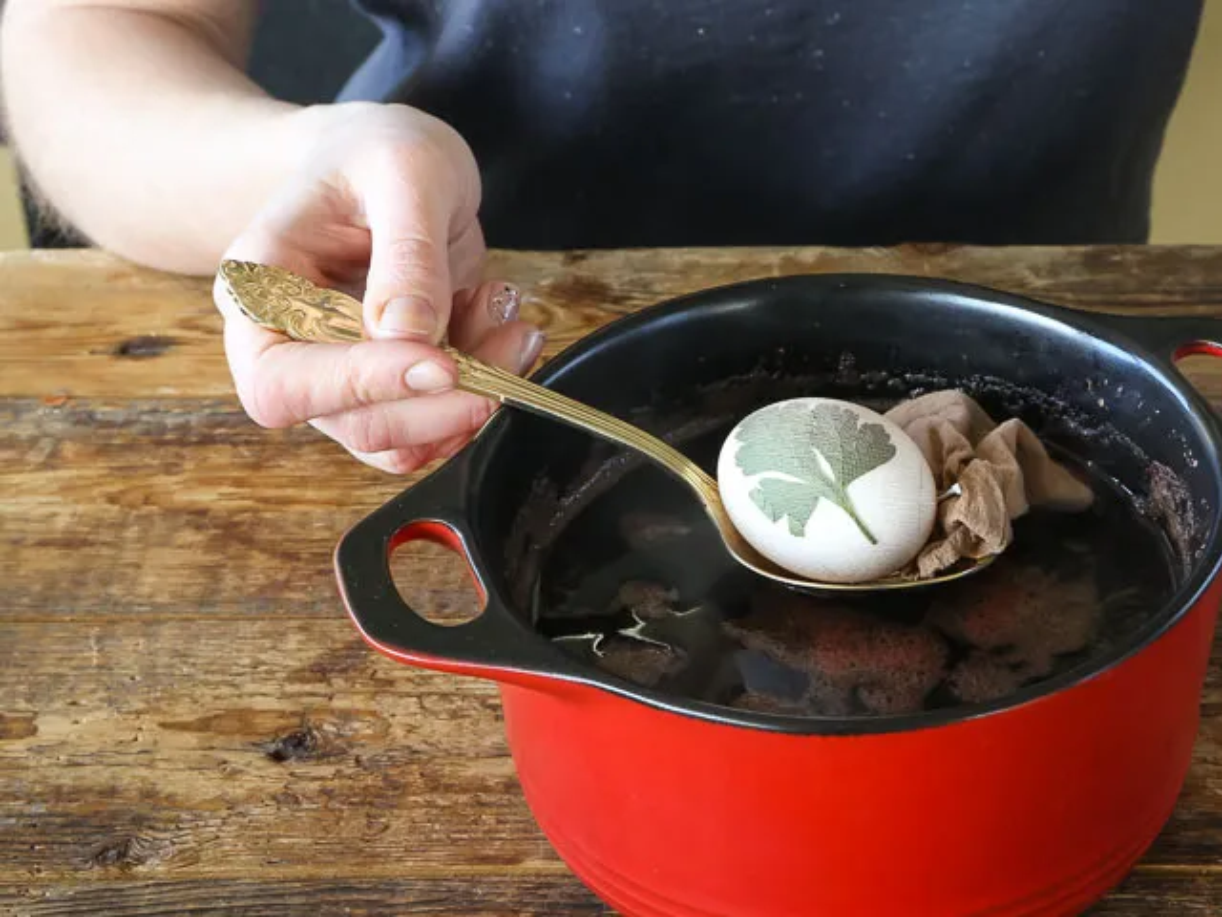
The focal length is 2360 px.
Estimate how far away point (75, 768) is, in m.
0.642
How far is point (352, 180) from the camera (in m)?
0.681
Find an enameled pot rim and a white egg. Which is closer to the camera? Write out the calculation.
Enameled pot rim: at (566, 671), depth ≈ 53.5 cm
White egg: at (827, 490), depth ≈ 63.7 cm
Comparison: 53.5 < 63.7
Closer: enameled pot rim
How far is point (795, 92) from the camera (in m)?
0.873
